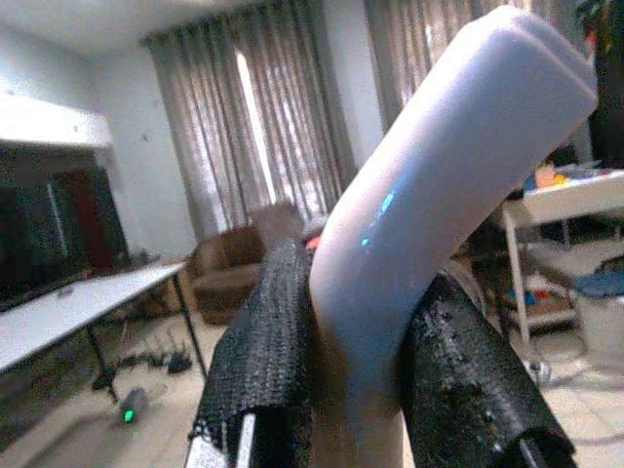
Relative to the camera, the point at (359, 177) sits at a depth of 7.3 cm.
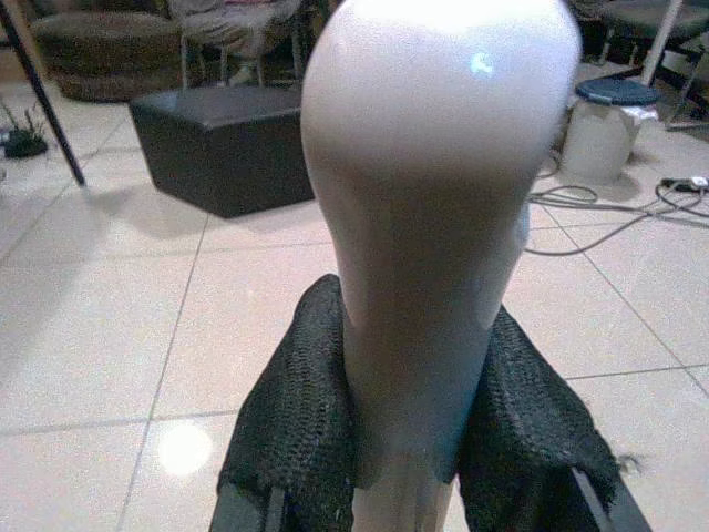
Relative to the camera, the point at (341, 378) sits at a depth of 6.3 cm.
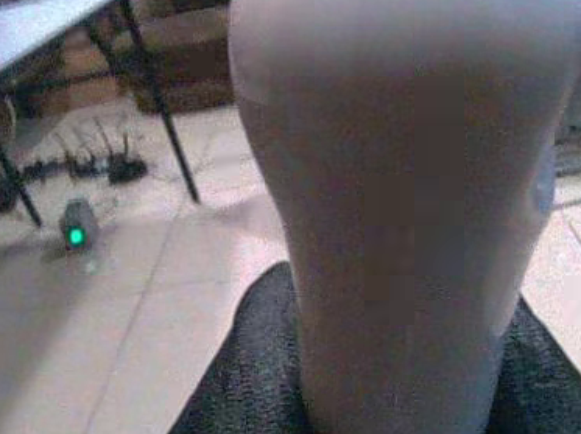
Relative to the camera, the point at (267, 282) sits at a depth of 8.1 cm.
